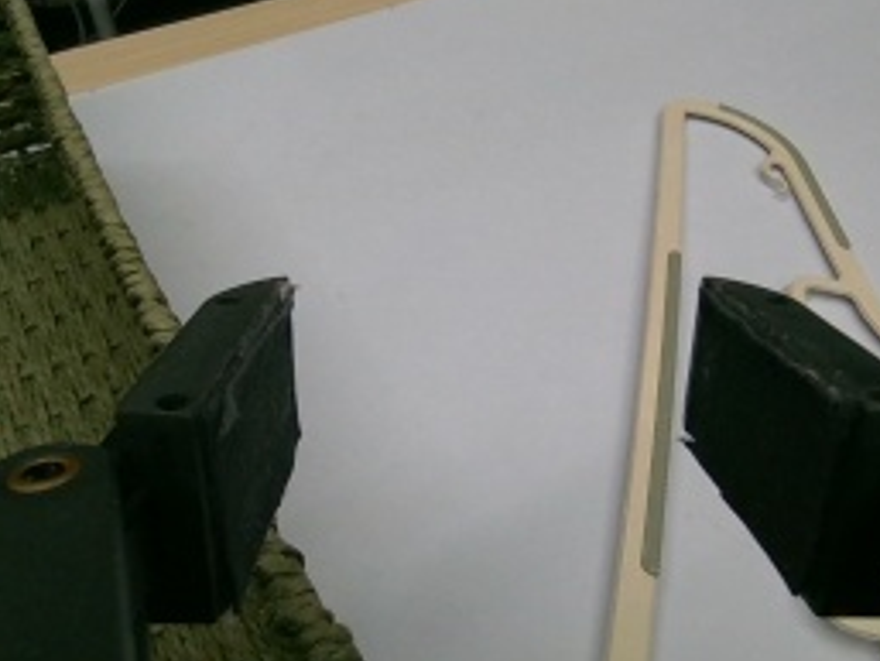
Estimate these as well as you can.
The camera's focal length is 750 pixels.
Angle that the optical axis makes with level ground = 48 deg
